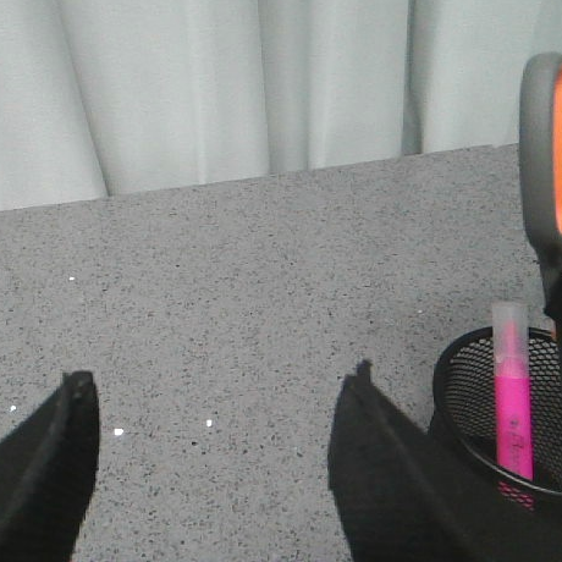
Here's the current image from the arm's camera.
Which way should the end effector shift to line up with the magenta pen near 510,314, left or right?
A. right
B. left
A
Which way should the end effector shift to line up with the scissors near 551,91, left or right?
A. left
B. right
B
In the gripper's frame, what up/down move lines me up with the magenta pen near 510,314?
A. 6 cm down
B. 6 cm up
A
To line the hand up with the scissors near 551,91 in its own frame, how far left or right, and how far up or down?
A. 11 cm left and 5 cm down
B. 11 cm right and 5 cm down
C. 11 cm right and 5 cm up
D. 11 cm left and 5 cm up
C
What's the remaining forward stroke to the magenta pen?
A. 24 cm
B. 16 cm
B
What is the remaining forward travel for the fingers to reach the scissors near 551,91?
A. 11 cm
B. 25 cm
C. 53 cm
A
